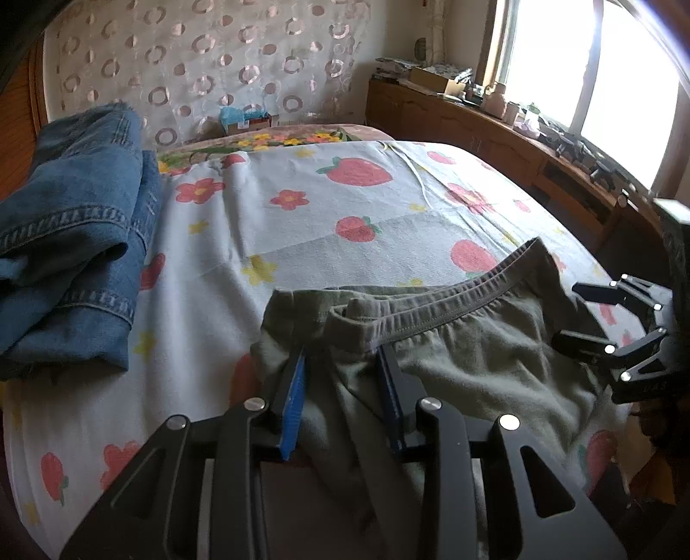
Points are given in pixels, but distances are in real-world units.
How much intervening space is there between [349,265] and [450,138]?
1.558m

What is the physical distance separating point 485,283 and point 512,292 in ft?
0.080

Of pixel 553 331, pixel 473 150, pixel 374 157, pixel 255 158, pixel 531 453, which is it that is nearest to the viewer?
pixel 531 453

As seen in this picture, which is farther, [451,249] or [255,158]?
[255,158]

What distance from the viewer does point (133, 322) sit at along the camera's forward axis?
118 mm

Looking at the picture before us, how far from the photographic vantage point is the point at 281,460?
0.062 meters

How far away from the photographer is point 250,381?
0.119 m

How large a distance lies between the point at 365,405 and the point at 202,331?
0.096 meters

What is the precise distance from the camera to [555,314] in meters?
0.144

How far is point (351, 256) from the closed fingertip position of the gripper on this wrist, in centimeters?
7.6

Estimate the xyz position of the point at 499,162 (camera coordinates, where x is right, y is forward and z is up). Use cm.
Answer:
(81.1, 109.2, 64.2)

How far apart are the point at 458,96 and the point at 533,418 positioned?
1.864m

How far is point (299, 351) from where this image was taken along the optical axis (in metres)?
0.105

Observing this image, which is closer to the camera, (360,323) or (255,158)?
(360,323)

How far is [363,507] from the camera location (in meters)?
0.081

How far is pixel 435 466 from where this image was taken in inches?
1.97

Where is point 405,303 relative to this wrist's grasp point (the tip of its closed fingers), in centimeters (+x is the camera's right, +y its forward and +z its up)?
(3.2, 0.3, 2.6)

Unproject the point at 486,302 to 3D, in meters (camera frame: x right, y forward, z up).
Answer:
(0.088, 0.147, -0.010)

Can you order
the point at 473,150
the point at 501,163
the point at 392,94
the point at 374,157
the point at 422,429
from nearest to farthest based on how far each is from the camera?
the point at 422,429 < the point at 374,157 < the point at 501,163 < the point at 473,150 < the point at 392,94

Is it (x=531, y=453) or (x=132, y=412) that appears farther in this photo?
(x=132, y=412)

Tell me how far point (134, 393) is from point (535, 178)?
1.447 metres

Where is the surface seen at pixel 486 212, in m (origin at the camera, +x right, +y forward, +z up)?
(0.161, 0.257, 0.082)

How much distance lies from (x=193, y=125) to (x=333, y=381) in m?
1.966

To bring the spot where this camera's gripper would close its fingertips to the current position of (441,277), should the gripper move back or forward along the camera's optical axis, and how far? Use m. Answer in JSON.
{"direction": "forward", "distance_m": 0.050}

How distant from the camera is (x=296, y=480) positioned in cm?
9.0

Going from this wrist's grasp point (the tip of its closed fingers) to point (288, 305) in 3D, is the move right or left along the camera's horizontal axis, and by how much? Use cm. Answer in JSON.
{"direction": "left", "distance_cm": 2.5}

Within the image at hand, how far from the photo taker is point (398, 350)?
0.122 m
